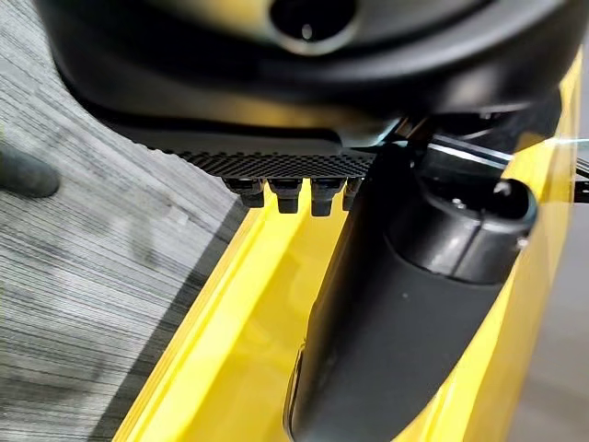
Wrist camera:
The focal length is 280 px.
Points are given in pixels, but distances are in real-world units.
How far do you reckon point 396,76 is from point 371,414? Roughly is fine.

0.10 m

quick check: point 371,414 or point 396,76 closer to cam?

point 396,76

Give the depth of point 48,200 relative to the camera. Roughly is fine.

0.51 m

Which sits further from the lens, point 261,172 or point 108,267?

point 108,267

Seen from the camera, which is farther off, point 34,284 or point 159,235?

point 159,235

How far is point 48,200 to point 108,267? Roughly is fine.

0.16 m

How far off is point 159,235 from point 261,172? Roughly is fine.

0.64 m

